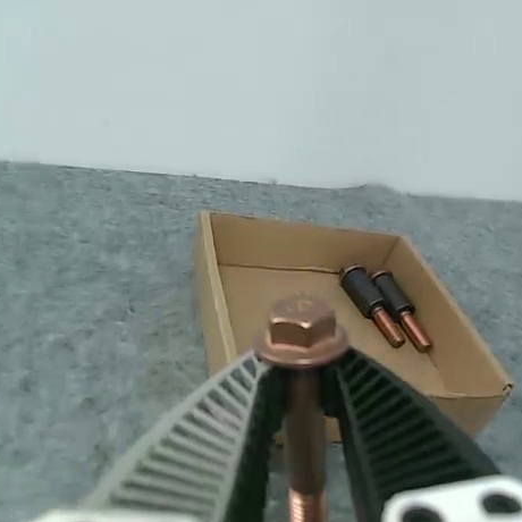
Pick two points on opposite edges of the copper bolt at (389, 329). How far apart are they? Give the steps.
Real size: about 3.4 cm
Endpoints: (375, 310), (401, 345)
Size in the image = sqrt((401 - 375)^2 + (345 - 310)^2) = 44 px
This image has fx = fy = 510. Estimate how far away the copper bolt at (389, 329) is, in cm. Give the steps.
Distance = focal length * real size / size in the image = 510 * 3.4 / 44 = 39.4 cm
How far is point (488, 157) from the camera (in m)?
0.691
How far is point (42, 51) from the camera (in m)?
0.431
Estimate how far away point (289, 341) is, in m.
0.122
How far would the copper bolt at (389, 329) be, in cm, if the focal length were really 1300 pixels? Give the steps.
Distance = focal length * real size / size in the image = 1300 * 3.4 / 44 = 100.5 cm
